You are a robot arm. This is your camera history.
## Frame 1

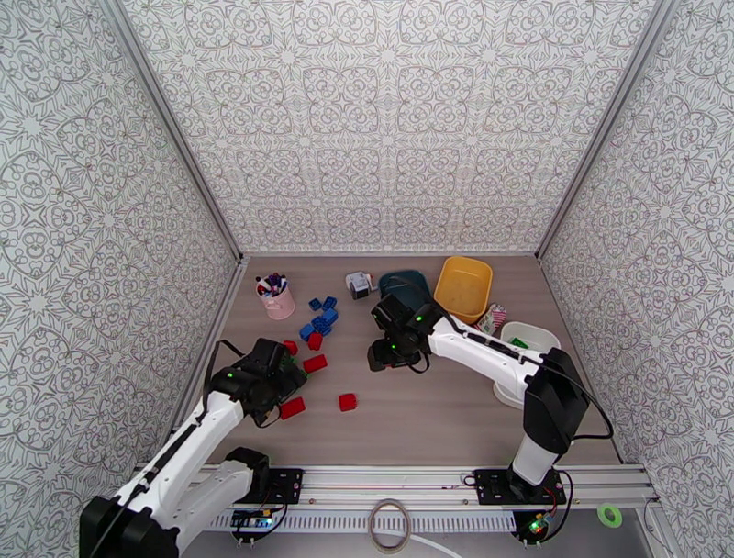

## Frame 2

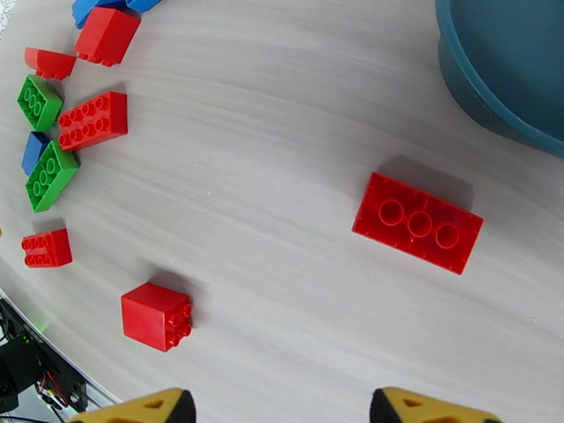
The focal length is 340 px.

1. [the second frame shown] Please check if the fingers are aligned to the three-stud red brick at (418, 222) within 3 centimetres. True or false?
false
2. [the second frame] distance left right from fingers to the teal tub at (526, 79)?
right: 13.7 centimetres
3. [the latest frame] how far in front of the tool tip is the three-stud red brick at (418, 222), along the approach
around 8.4 centimetres
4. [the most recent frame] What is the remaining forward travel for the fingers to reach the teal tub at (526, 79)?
around 10.4 centimetres
